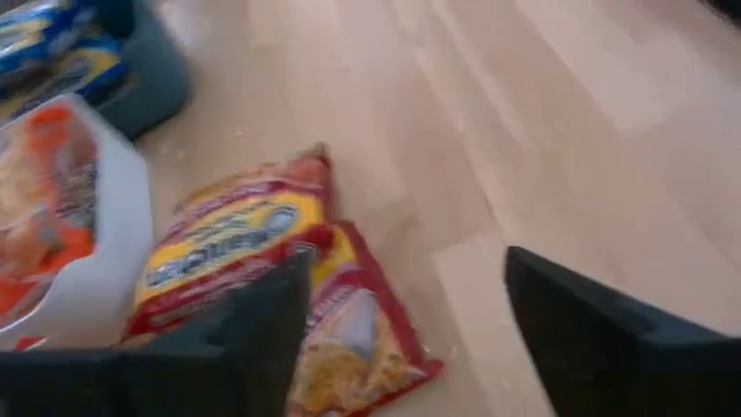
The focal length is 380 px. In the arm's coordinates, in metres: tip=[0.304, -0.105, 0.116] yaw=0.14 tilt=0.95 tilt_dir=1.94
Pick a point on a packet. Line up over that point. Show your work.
Packet: pixel (364, 365)
Going straight down, the gripper lands at: (455, 354)
Offset right in the picture ≈ -0.035 m
Offset up in the picture ≈ -0.013 m
Picture right, in the arm's axes = (cos(yaw), sin(yaw)) = (cos(0.14), sin(0.14)) = (0.990, 0.140)
Picture up, in the arm's axes = (-sin(yaw), cos(yaw)) = (-0.140, 0.990)
Move = offset right × picture right + offset up × picture up = -0.035 × (0.990, 0.140) + (-0.013) × (-0.140, 0.990) = (-0.033, -0.018) m
Target = tip + move = (0.304, -0.105) + (-0.033, -0.018) = (0.271, -0.123) m
Distance to move = √((-0.033)² + (-0.018)²) = 0.038 m
Already lined up (within 0.02 m)? 0.038 ≥ 0.02, so no
